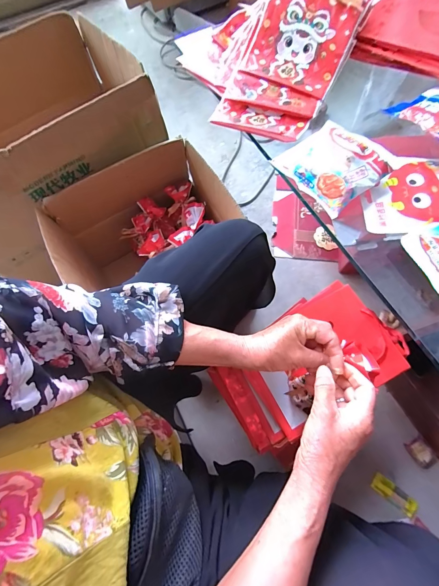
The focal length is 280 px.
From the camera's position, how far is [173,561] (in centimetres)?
27.6

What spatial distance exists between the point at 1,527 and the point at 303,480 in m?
0.246

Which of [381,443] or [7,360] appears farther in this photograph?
[381,443]

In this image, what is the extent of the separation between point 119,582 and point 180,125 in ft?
4.155

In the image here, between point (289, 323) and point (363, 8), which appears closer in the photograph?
point (289, 323)

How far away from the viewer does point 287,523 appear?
0.840 feet

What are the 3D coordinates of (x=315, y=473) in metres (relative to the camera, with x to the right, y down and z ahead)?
(0.095, 0.178, 0.272)

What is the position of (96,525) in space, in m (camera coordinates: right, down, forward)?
(-0.104, 0.196, 0.233)

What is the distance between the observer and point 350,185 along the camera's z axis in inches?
13.61

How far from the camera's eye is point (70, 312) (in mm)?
279

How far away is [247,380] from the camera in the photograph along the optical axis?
1.845 ft

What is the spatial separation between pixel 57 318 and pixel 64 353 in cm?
3.6

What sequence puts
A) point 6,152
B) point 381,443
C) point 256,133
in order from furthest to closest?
point 381,443, point 6,152, point 256,133

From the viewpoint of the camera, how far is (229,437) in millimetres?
709

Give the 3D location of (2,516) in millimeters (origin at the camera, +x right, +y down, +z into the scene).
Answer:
(-141, 145, 180)

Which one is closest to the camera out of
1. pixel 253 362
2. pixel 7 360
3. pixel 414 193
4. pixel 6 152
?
pixel 7 360

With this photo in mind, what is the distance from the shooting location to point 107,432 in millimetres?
298

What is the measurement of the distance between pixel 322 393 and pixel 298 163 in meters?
0.293

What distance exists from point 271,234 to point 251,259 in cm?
59.2

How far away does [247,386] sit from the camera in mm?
561

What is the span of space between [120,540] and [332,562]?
211mm

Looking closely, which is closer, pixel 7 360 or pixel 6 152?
pixel 7 360

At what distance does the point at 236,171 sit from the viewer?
1.001m
